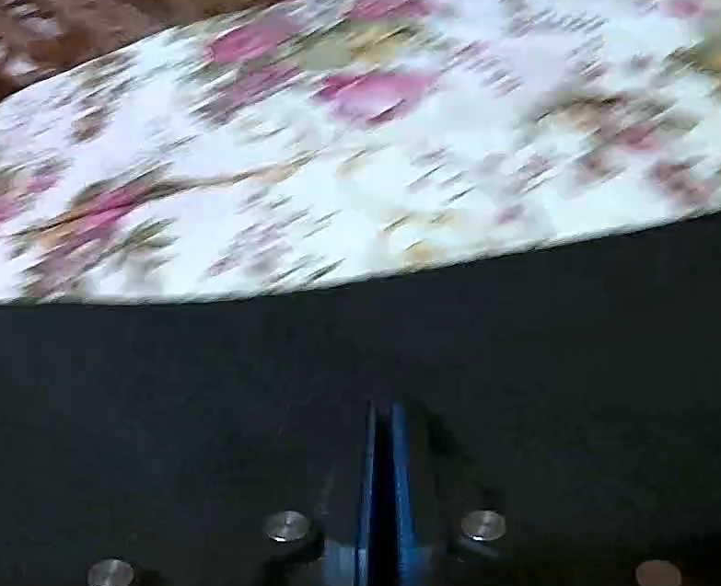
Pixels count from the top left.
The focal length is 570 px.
Question: Which sits further from the lens, the spot at pixel (314, 188) or the spot at pixel (544, 202)? Answer in JSON.
Answer: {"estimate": "spot at pixel (314, 188)"}

Question: Which sits further from the lens, the spot at pixel (461, 314) or the spot at pixel (562, 419)? Answer in JSON.
Answer: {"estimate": "spot at pixel (461, 314)"}

Question: Which sits further from the lens, the spot at pixel (638, 82) or the spot at pixel (275, 398)? Answer in JSON.
Answer: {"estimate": "spot at pixel (638, 82)"}

Question: From the camera, how far is the spot at pixel (507, 96)? Use cm. Answer in JSON.
Answer: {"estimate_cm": 24.8}

Question: I need the actual distance from the spot at pixel (314, 188) to the spot at pixel (275, 398), not the on-screen one. Use cm. Answer in JSON.
Answer: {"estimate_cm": 11.9}

